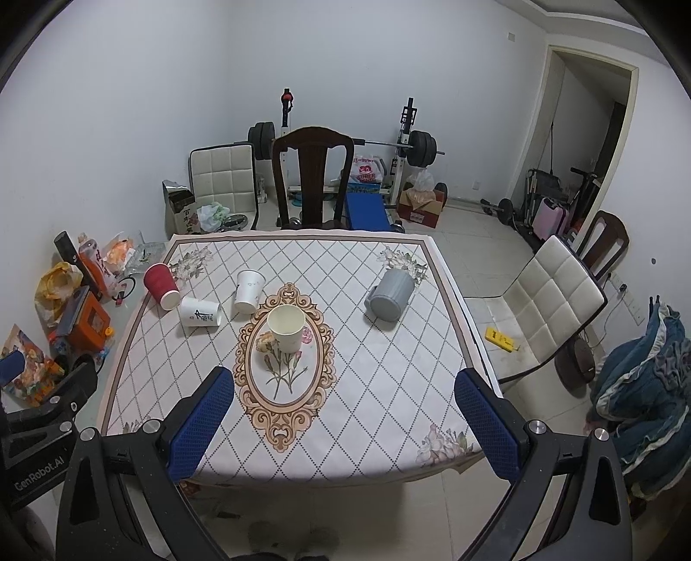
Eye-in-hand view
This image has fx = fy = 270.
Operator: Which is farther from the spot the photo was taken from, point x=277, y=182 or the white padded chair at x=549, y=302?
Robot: point x=277, y=182
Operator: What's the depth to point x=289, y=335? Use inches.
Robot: Maybe 19.0 in.
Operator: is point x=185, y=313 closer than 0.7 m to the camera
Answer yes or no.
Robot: yes
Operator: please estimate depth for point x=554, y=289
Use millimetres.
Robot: Somewhere near 842 mm.
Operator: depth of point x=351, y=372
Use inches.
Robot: Roughly 20.9 in.
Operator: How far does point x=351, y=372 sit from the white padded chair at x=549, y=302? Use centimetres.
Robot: It's about 91.3 cm.
